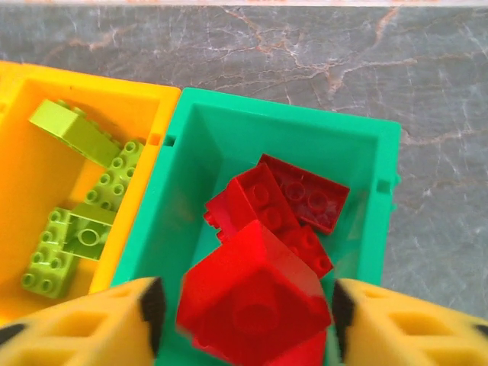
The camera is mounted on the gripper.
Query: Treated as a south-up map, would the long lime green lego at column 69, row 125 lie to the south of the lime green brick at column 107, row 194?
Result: yes
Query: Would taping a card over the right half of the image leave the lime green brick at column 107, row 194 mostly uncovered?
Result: yes
